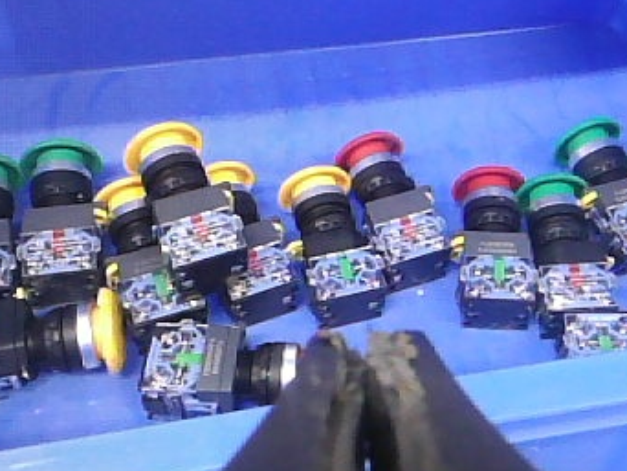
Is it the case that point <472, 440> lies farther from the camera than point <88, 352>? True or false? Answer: False.
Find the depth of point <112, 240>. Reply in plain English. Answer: Looks like 43.8cm.
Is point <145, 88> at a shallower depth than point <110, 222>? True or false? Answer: False.
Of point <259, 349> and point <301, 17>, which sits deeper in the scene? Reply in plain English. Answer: Point <301, 17>, it's more distant.
